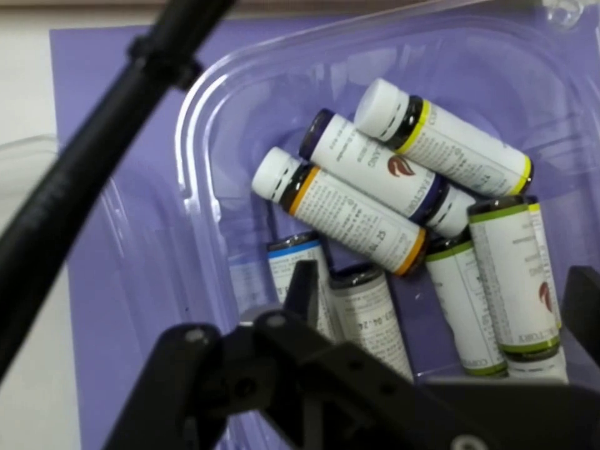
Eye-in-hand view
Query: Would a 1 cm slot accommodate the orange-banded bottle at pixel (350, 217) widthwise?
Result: no
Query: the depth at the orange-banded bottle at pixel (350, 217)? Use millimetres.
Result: about 186 mm
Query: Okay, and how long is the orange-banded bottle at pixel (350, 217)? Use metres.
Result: about 0.077 m
